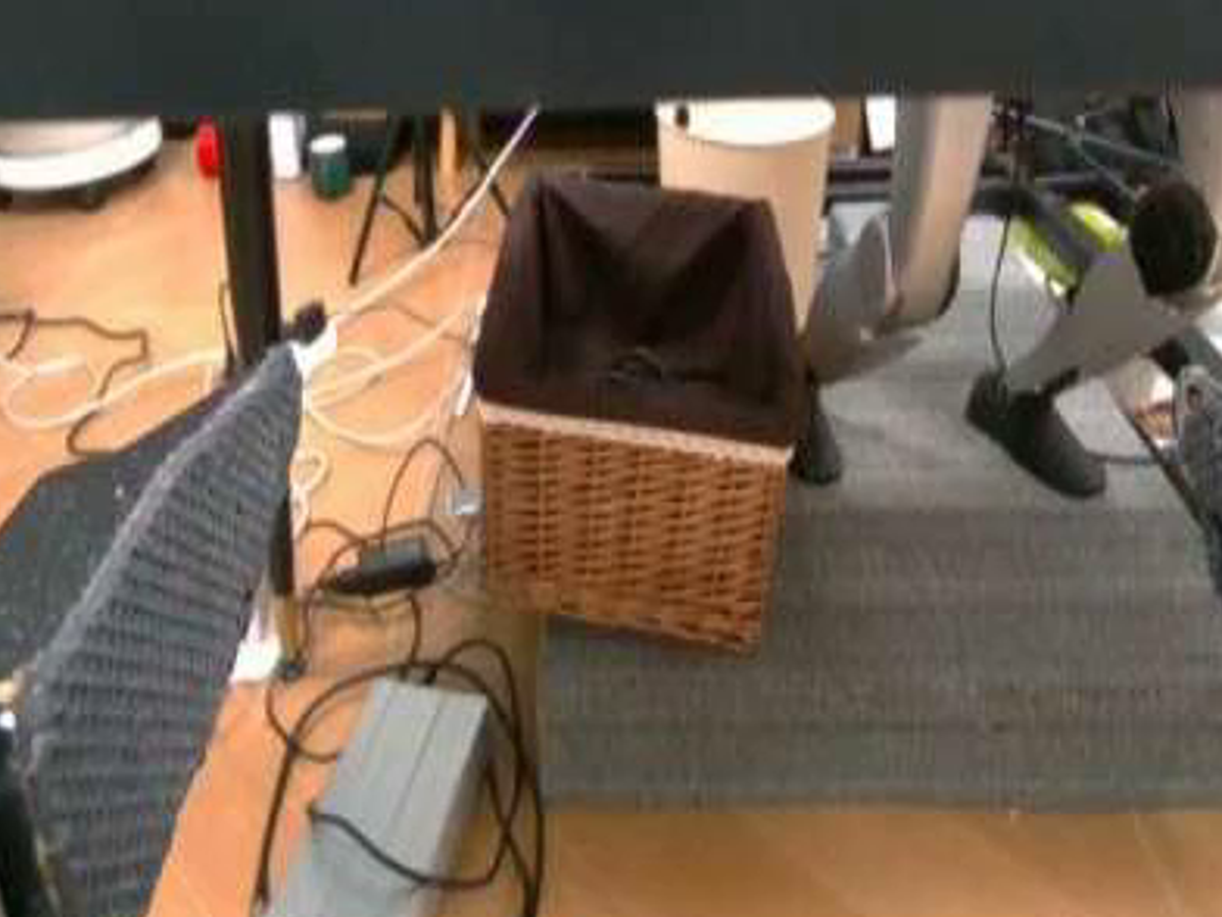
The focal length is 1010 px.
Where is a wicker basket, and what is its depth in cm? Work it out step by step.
Pixel: (631, 528)
Endpoints: (487, 507), (774, 551)
Apparent size = √((774 − 487)² + (551 − 507)²) = 290 px
True size ≈ 28.4 cm
Depth = focal length × true size / apparent size = 1010 × 28.4 / 290 = 98.9 cm
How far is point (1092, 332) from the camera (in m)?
1.161
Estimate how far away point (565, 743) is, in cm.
100.9
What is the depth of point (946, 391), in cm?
140.8
